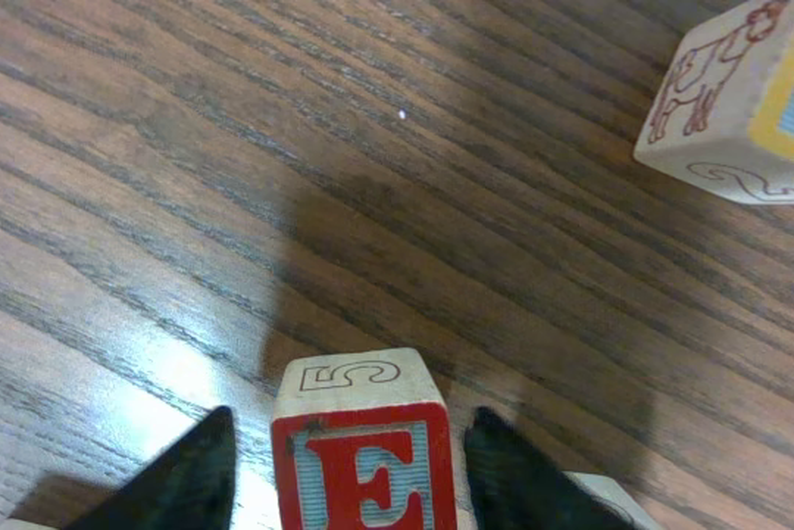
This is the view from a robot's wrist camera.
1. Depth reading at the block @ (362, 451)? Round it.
0.08 m
